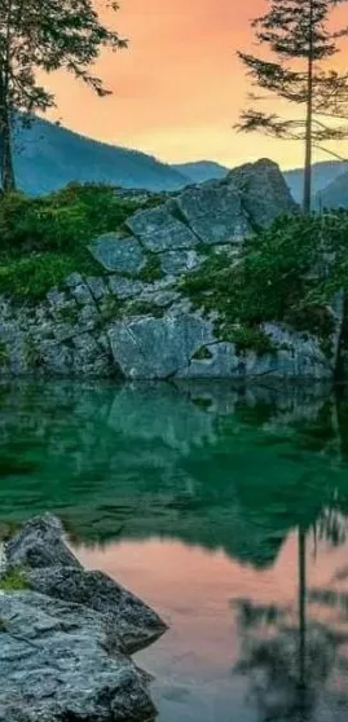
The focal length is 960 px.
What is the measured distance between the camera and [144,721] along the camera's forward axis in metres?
7.65

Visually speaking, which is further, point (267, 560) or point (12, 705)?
point (267, 560)

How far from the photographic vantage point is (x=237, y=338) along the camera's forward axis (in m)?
30.7

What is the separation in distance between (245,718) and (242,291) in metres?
24.4

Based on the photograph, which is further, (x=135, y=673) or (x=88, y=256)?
(x=88, y=256)

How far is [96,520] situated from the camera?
13757 mm

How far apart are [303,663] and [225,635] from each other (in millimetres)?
901

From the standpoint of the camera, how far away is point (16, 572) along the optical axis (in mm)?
9791

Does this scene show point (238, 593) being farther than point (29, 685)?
Yes

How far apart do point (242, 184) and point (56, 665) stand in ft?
105

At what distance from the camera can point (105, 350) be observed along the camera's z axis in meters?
32.0

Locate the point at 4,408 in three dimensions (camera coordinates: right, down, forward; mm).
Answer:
(-4427, 1234, 24973)

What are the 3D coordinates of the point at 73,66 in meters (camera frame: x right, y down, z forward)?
(-4.00, -11.67, 37.95)

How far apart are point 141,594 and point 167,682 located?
226 cm

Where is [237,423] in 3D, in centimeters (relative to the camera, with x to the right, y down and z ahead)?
(144, 143, 2196)

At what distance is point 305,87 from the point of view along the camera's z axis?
45838mm

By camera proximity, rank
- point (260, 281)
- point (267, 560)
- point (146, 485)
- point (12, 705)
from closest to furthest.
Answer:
point (12, 705) < point (267, 560) < point (146, 485) < point (260, 281)

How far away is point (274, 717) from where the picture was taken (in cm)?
768

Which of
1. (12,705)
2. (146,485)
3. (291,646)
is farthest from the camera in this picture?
(146,485)

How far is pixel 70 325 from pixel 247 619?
23.5 meters

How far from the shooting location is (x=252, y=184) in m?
38.4

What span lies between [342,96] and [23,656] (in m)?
42.3

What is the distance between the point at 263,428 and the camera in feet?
69.5
